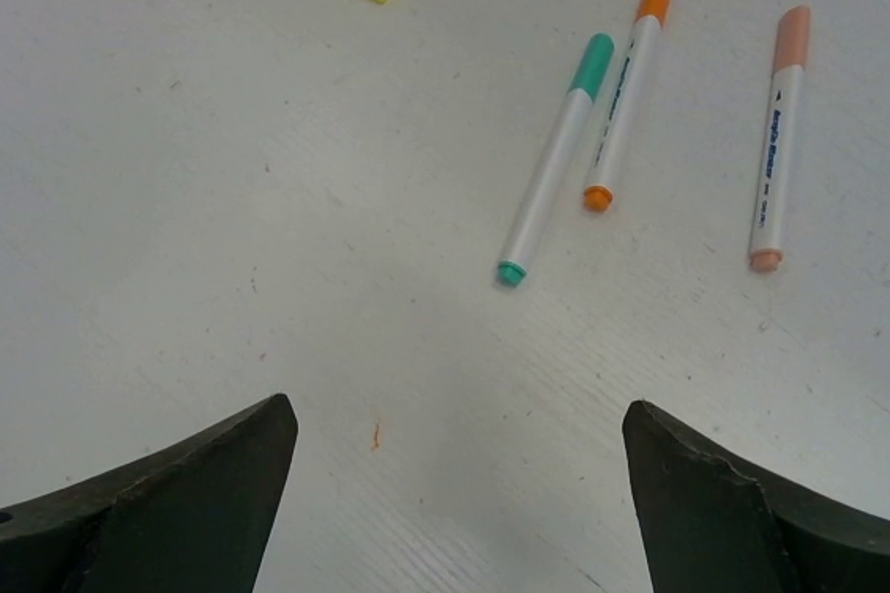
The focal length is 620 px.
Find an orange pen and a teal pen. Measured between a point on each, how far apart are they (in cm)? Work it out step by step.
Orange pen: pixel (630, 95), depth ≈ 27.3 cm
Teal pen: pixel (554, 164), depth ≈ 27.4 cm
Gap in the image plane ≈ 4.6 cm
Depth gap = 27.4 - 27.3 = 0.1 cm
Total distance = √(gap in the image plane² + depth gap²) = √(4.6² + 0.1²) = 4.6 cm
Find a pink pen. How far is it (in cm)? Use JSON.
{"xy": [777, 142], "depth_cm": 26.5}
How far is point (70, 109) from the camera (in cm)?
30.4
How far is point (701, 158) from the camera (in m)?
0.276
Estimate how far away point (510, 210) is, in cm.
27.9
